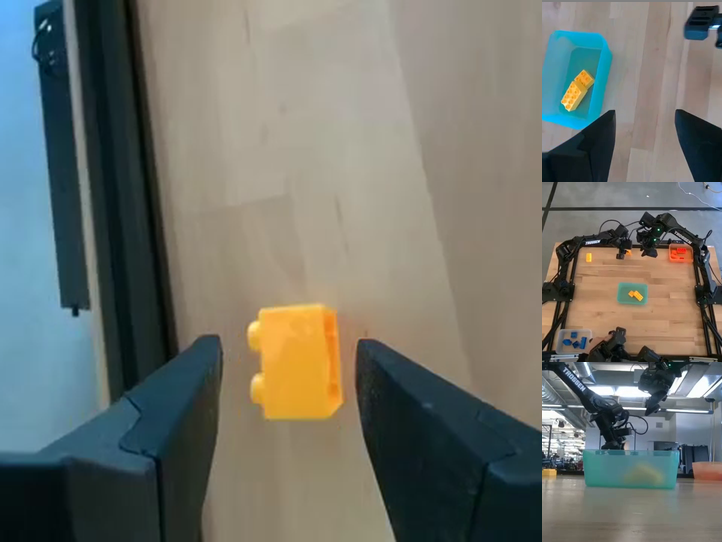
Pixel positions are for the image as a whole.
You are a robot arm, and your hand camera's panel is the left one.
**Lining up with the yellow block at (297,361) — what's the left/right and up/down move for the gripper?**
Right: 0.005 metres, down: 0.015 metres

**Tell me how much farther the gripper must advance to line up with the yellow block at (297,361).**
0.026 metres

